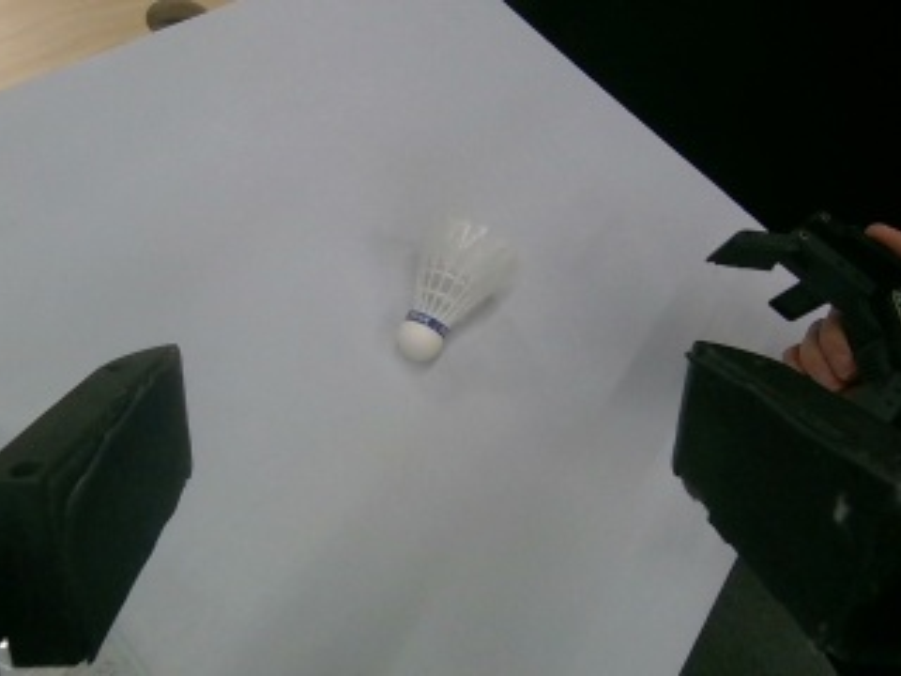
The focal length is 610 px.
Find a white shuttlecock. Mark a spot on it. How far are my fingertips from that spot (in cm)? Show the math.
Where the fingertips would meet: at (424, 378), depth ≈ 11.4 cm
White shuttlecock: at (468, 260), depth ≈ 34.0 cm
Ahead = object depth − fingertip depth = 34.0 − 11.4 = 22.6 cm
Right of the fingertips ≈ 4.4 cm
Down from the fingertips ≈ -5.0 cm
Distance = √(ahead² + right² + down²) = √(22.6² + 4.4² + (-5.0)²) = 23.6 cm
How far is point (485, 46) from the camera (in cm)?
50.1
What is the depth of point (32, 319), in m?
0.306
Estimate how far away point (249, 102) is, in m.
0.405
